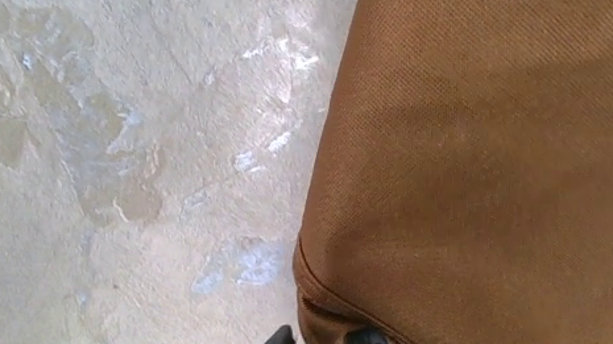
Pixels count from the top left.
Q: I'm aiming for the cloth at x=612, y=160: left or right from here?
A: right
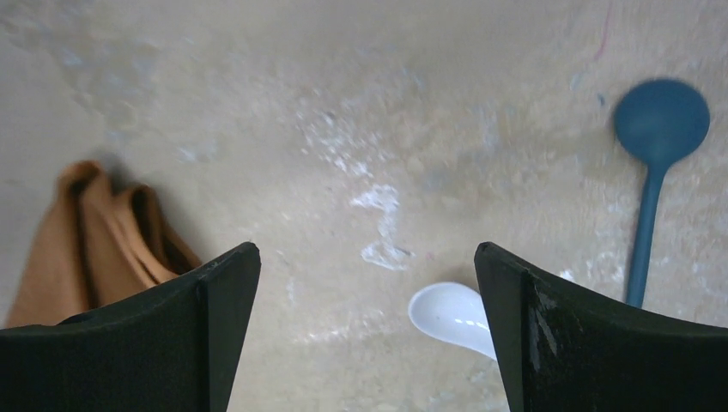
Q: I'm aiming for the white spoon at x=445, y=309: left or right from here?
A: right
